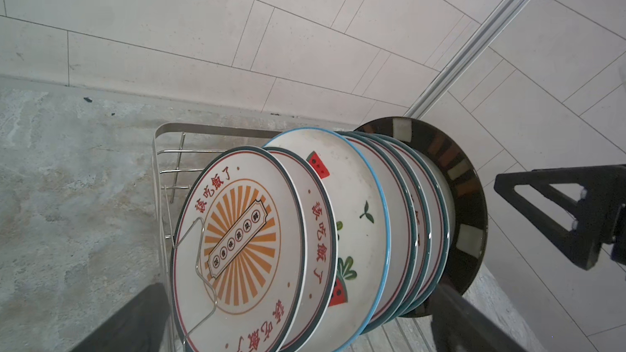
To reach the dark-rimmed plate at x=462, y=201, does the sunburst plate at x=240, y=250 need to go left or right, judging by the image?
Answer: Right.
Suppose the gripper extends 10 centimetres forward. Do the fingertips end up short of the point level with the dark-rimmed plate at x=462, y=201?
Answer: Yes.
